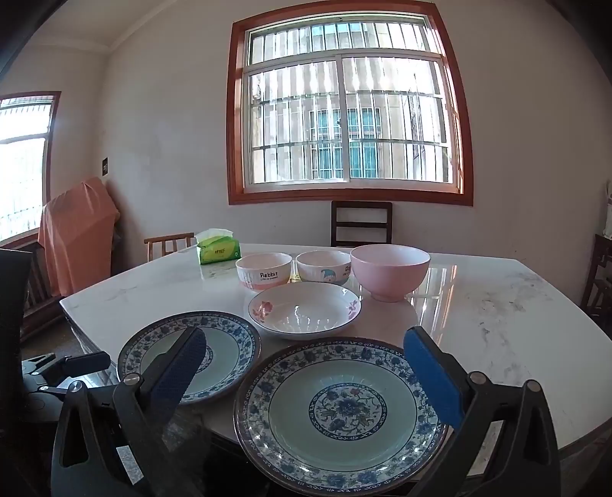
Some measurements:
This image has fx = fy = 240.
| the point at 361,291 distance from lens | 45.2 centimetres. |
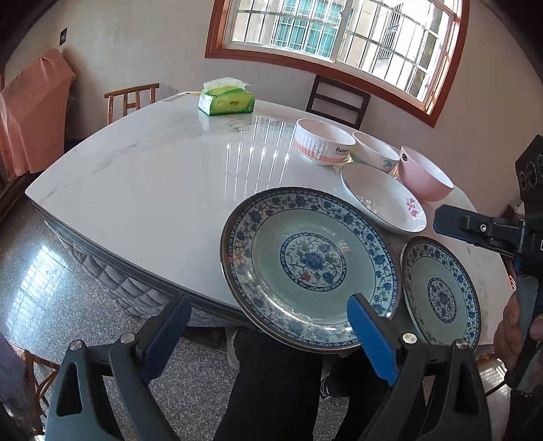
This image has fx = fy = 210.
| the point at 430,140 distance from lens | 97.8 centimetres. |
